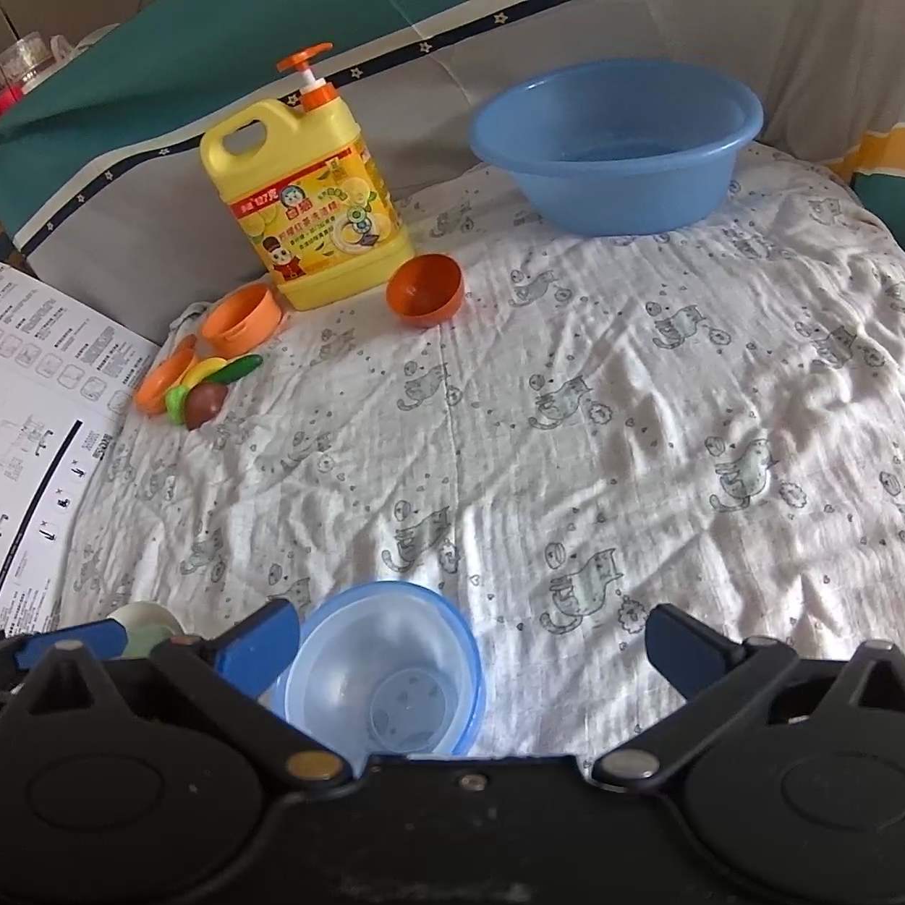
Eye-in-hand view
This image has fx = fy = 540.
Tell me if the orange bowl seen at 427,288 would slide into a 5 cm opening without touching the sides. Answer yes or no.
no
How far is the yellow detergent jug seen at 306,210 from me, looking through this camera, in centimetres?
around 45.1 cm
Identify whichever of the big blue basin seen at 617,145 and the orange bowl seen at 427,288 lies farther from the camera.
the big blue basin
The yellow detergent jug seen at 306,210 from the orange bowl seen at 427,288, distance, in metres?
around 0.149 m
